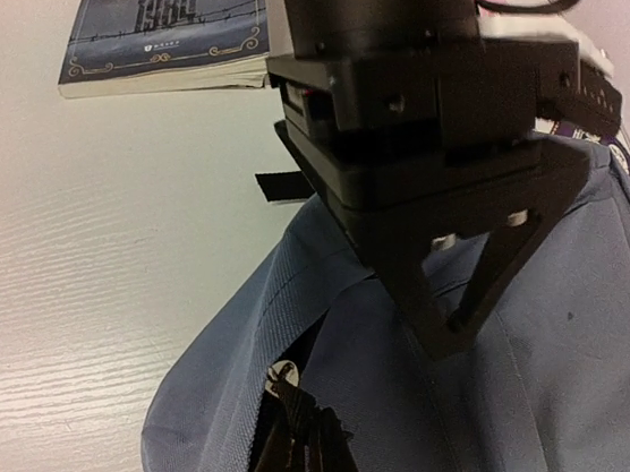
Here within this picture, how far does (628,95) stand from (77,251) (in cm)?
61.3

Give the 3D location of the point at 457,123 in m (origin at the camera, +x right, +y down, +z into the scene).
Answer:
(0.027, -0.021, 0.070)

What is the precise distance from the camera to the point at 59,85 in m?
0.21

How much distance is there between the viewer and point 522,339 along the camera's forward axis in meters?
0.20

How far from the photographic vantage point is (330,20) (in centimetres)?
8.4

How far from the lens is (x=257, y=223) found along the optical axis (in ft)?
0.77

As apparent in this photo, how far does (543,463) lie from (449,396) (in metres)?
0.08

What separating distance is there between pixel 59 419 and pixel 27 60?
254mm

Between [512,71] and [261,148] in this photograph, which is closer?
[512,71]

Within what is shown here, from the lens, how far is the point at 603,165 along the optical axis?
0.22m

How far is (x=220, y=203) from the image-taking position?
23.2cm

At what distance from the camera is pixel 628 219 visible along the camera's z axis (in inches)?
8.48

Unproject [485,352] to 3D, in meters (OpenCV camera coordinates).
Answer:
(0.091, 0.063, 0.190)

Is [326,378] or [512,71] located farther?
[326,378]

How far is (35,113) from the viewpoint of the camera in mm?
214

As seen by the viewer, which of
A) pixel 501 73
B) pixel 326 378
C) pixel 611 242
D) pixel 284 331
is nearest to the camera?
pixel 501 73

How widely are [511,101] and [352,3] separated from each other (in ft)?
0.14
